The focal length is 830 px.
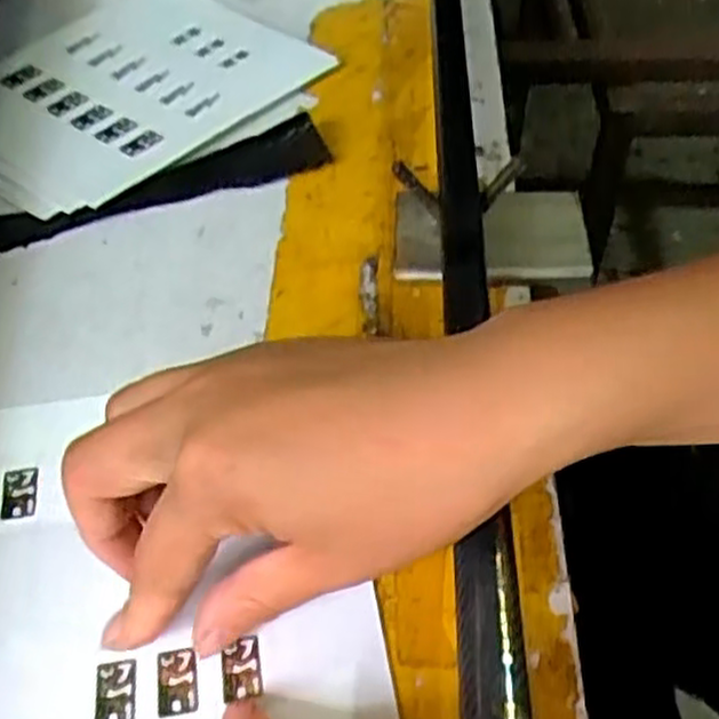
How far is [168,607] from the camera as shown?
233mm

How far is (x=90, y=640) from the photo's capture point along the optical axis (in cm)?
25.8

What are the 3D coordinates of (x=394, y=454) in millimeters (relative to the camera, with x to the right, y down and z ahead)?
(9, 24, 204)

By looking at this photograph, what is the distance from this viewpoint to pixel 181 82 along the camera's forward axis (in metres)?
0.451

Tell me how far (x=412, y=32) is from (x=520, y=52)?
33.2cm

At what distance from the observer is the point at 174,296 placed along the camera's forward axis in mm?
358

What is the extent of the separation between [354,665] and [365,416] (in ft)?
0.293

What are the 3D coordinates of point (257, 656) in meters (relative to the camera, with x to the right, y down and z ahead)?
(-0.031, 0.091, 0.252)

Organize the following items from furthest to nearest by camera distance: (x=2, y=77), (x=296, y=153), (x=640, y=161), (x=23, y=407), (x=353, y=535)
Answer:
(x=640, y=161) → (x=2, y=77) → (x=296, y=153) → (x=23, y=407) → (x=353, y=535)

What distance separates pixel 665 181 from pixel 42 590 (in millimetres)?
1327

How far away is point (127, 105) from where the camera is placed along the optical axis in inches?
17.39

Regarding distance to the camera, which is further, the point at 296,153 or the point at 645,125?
the point at 645,125

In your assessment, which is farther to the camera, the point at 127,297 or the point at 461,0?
the point at 461,0

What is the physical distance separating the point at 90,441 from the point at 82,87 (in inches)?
10.92

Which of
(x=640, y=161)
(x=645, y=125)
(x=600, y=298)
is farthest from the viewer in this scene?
(x=640, y=161)

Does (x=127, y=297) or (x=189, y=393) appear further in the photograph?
(x=127, y=297)

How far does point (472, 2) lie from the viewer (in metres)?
0.496

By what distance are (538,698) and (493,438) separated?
0.299ft

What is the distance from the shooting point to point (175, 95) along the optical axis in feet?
1.463

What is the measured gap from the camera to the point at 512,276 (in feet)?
1.148

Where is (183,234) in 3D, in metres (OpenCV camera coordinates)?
(-0.077, -0.055, 0.382)

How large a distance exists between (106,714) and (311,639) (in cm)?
6.3

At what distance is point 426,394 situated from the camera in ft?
0.684
